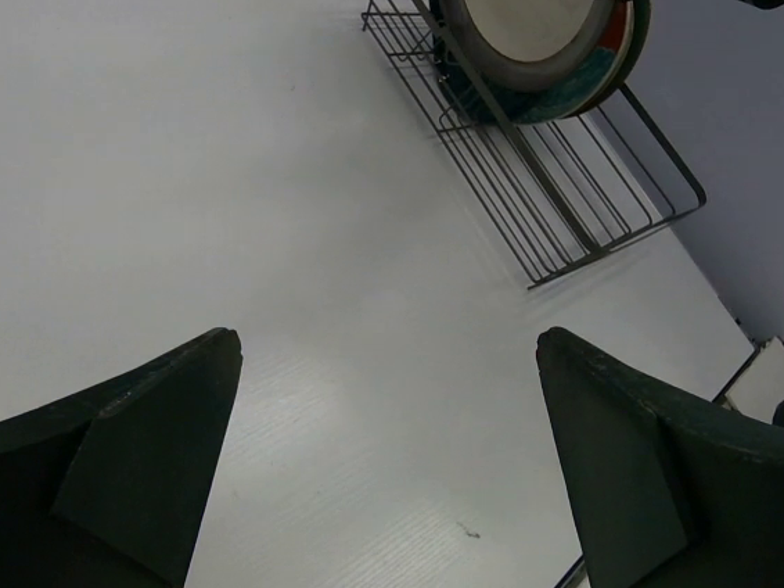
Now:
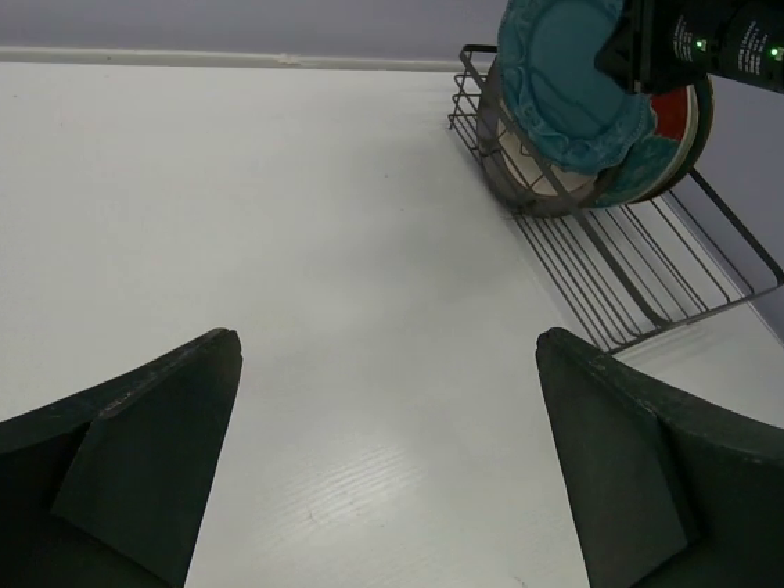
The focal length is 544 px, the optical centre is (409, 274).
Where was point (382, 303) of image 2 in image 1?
[296, 236]
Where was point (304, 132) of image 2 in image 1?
[187, 28]
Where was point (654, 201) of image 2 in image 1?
[581, 117]
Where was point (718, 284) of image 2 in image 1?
[640, 204]
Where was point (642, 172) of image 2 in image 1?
[575, 84]
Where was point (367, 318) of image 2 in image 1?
[279, 255]
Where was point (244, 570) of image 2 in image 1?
hidden
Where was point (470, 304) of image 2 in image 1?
[394, 234]
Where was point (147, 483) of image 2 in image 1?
on the gripper
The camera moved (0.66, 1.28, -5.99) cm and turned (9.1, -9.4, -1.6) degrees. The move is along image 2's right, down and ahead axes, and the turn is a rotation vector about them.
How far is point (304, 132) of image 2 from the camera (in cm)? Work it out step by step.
In image 1: (187, 28)
Lens distortion: small
Corrected for the turn = (187, 28) rotated by (-9.1, 9.4, 1.6) degrees = (300, 131)
Disparity in x = 300 - 304 = -4 px, too small to triangulate
Depth by eye ~ 61.6 cm
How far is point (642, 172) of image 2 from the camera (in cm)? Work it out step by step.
In image 1: (575, 84)
Lens distortion: small
Corrected for the turn = (575, 84) rotated by (-9.1, 9.4, 1.6) degrees = (674, 174)
Disparity in x = 674 - 642 = 32 px
Pixels from centre = 674 - 409 = 265 px
Depth = (focal length * move right - pixels from centre * move ahead) / disparity = (544 * 0.66 - 265 * (-5.99)) / 32 = (359.04 - (-1587.35)) / 32 = 1946.39 / 32 = 60.8 cm
